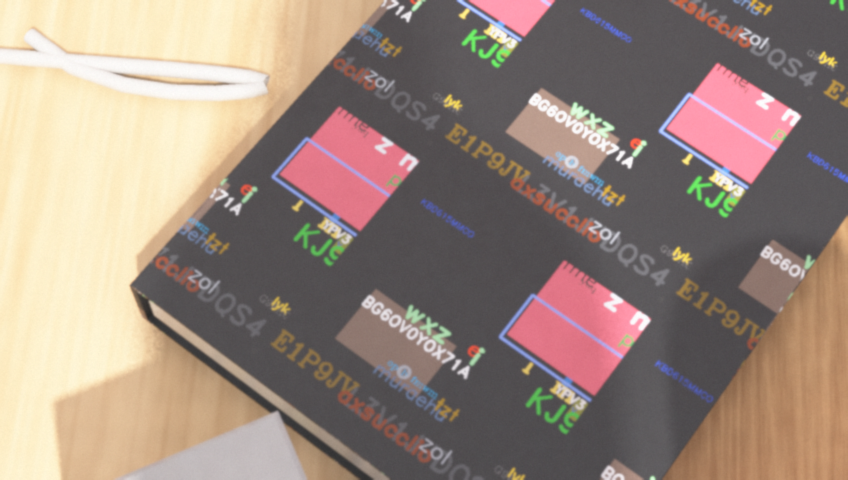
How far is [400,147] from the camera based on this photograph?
376 mm

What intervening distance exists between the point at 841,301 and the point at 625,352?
6.8 centimetres

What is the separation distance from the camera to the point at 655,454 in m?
0.35

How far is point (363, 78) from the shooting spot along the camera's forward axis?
0.38m

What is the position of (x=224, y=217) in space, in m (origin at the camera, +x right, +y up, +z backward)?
(-0.047, 0.005, -0.367)

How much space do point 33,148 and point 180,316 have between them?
0.239ft

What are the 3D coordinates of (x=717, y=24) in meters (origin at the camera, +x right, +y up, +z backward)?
(0.074, 0.054, -0.392)

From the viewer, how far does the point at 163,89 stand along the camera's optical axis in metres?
0.40

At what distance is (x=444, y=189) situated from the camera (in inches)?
14.64

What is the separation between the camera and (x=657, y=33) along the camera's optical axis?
39.1cm

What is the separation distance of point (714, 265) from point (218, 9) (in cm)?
15.0

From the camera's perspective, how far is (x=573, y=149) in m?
0.38

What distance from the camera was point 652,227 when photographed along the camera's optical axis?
369 mm

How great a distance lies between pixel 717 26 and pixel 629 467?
0.387 ft

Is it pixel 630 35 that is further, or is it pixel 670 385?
pixel 630 35

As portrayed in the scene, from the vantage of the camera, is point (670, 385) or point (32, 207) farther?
point (32, 207)

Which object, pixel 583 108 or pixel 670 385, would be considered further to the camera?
pixel 583 108

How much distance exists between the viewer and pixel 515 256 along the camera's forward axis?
0.36 m

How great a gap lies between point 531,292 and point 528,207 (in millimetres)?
22

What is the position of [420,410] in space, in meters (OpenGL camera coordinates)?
(-0.001, -0.038, -0.350)

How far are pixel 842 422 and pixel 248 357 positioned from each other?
14.5 centimetres
